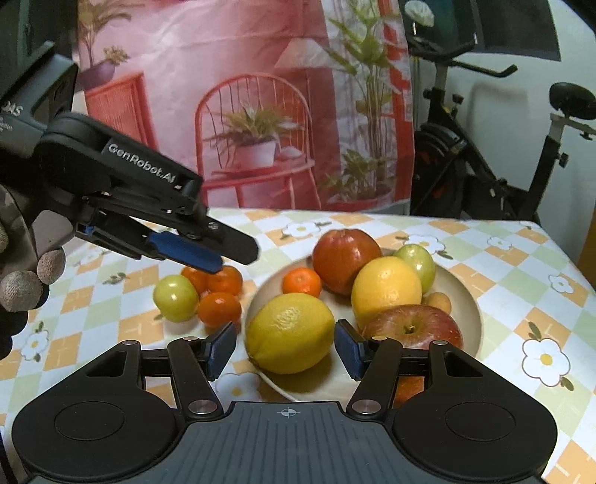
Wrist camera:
1. Is the green tomato-like fruit seen at (176, 298) less than 130mm away from where the picture was taken? Format: JSON
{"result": false}
2. Where along the depth axis is the checked tablecloth seen at (484, 257), counting from the camera (mm)? Format: JSON
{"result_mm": 288}
3. camera to the spot at pixel (261, 58) longer than camera to the plate seen at (468, 298)? Format: JSON
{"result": true}
4. What distance separates the mandarin seen at (302, 282) from the camera (mm)? Format: JSON
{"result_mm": 247}
5. Work out how far the large yellow lemon seen at (291, 332) is from the camera's viewpoint. In mm, please. Format: JSON
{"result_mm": 171}
6. From the plate seen at (468, 298), how far is the large yellow lemon seen at (291, 332) (mm)? Format: JSON
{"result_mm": 157}
